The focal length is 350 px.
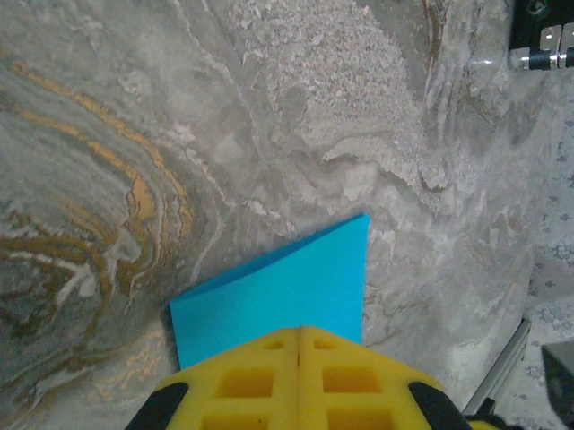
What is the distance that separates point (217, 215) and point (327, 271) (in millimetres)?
58

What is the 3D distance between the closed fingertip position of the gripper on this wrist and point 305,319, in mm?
45

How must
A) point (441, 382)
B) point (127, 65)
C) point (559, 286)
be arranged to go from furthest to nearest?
point (559, 286) > point (441, 382) > point (127, 65)

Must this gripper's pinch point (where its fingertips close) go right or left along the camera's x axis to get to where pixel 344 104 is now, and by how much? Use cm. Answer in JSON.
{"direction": "right", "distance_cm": 1.9}

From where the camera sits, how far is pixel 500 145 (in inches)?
10.95

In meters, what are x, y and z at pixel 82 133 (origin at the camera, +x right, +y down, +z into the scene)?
(-0.044, -0.017, 0.073)

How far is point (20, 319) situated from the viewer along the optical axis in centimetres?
7.2

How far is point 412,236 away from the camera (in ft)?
0.64

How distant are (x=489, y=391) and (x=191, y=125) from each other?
0.54 metres

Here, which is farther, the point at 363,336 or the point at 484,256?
the point at 484,256

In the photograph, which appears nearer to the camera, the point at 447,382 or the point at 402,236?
the point at 402,236

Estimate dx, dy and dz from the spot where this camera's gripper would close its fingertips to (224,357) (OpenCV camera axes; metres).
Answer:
(-0.015, -0.005, -0.020)

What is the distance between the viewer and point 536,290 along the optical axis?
1.967 feet

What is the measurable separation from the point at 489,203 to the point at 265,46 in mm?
257

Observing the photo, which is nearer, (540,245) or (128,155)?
(128,155)

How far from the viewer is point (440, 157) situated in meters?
0.20

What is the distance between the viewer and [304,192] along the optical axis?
0.13 metres

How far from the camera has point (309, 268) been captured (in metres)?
0.13

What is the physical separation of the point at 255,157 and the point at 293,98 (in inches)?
0.95

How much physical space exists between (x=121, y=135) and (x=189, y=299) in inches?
1.84

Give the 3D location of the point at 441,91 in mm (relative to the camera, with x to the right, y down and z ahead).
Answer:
(80, -66, 186)

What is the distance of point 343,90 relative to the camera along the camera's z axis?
0.13 metres

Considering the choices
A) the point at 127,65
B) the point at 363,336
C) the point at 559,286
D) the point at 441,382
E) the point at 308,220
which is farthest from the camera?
the point at 559,286

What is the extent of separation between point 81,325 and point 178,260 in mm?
27

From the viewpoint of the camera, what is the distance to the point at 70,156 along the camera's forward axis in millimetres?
72

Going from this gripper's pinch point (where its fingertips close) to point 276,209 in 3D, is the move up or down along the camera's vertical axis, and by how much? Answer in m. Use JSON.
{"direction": "up", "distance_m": 0.037}

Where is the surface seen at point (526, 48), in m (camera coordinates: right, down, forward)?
(0.158, -0.113, 0.235)
